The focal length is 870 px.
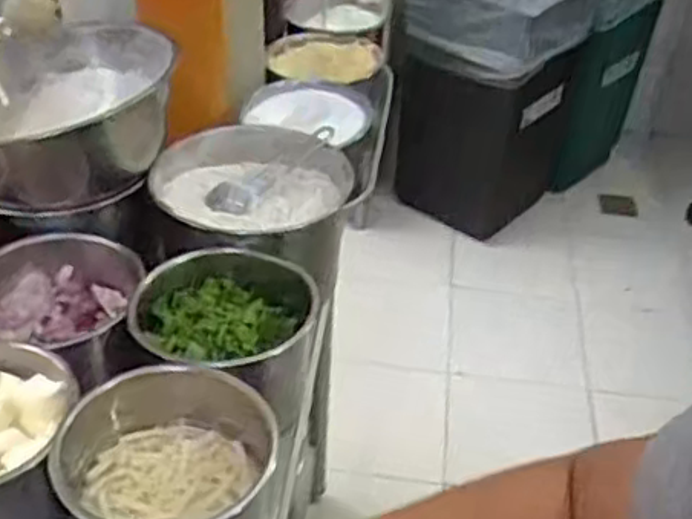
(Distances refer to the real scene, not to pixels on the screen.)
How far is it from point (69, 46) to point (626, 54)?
195.7cm

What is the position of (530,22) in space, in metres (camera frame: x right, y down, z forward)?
(0.407, -0.523, 1.943)

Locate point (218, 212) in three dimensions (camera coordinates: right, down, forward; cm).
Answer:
(-9.8, -3.6, 67.2)

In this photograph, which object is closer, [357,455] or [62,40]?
[62,40]

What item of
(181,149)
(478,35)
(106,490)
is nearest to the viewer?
(106,490)

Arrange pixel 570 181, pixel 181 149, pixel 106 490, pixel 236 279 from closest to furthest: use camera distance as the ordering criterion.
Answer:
1. pixel 106 490
2. pixel 236 279
3. pixel 181 149
4. pixel 570 181

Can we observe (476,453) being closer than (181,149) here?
No

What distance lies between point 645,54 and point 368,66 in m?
1.77

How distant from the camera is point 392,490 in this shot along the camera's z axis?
162.5cm

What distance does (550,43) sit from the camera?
2.02 meters

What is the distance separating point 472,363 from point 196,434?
59.31 inches

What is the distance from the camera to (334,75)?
90.2cm

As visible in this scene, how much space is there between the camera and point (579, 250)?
231.4 centimetres

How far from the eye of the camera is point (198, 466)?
1.720 feet

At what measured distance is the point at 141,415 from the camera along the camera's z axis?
0.54 meters

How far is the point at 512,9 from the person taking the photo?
1.90 metres

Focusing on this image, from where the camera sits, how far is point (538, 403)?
6.091ft

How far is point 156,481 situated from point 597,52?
2.00 m

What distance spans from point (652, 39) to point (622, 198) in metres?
0.54

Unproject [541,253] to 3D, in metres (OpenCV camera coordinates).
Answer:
(0.488, -0.015, 2.183)

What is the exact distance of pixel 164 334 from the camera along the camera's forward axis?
0.58 meters

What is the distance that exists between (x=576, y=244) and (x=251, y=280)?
6.204 ft

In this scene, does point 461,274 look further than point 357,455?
Yes
